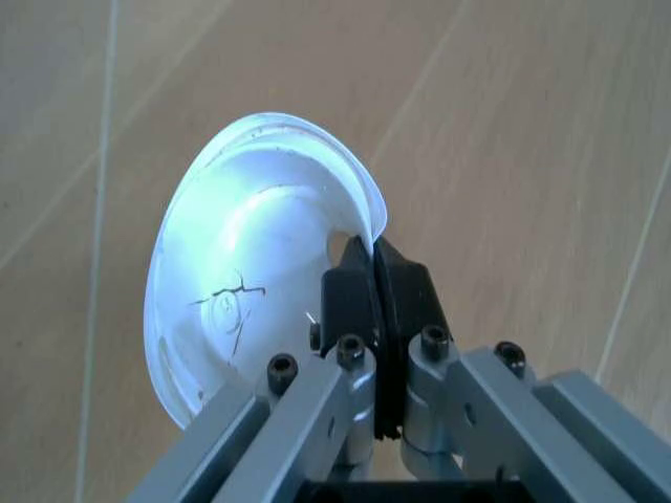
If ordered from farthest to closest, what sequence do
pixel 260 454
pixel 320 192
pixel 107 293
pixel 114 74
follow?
pixel 114 74 > pixel 107 293 > pixel 320 192 > pixel 260 454

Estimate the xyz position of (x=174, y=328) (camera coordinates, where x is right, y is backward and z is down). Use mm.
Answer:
(-66, -141, 23)

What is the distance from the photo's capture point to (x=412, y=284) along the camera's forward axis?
0.113 m

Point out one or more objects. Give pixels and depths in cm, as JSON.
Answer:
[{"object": "white plastic lid", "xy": [246, 261], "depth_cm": 15.1}]

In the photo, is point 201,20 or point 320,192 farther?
point 201,20

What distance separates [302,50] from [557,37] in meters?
0.176

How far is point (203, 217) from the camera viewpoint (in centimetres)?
14.3

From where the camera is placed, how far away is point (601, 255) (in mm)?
189

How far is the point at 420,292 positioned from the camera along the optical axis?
11.0 cm

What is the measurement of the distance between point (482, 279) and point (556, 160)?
3.08 inches

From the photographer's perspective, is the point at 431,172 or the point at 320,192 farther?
the point at 431,172

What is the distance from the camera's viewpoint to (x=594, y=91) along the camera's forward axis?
21.9 cm

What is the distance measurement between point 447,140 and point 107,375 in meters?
0.217

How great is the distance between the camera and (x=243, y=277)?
5.96 inches

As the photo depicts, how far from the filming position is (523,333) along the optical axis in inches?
7.00

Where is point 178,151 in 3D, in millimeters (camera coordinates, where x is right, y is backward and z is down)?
(-96, -211, -49)

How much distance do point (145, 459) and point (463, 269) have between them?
0.591 feet

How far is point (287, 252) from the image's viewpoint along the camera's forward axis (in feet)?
0.497
